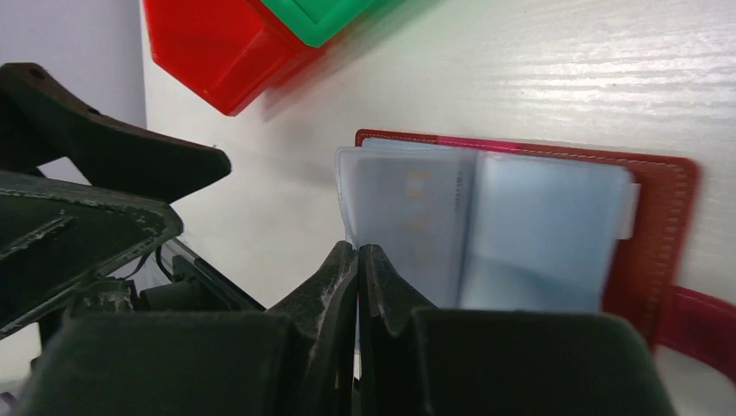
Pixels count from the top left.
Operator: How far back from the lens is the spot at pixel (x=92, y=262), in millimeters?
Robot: 143 millimeters.
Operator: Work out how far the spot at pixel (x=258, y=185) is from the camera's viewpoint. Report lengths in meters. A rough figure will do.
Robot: 0.33 meters.
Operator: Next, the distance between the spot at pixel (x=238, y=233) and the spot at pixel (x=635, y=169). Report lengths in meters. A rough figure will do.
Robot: 0.34 meters.
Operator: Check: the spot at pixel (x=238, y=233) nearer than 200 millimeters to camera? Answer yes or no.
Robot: No.
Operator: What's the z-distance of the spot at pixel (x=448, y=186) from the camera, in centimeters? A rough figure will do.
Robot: 16 centimeters.
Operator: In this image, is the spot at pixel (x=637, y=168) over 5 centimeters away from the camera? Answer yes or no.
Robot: Yes.
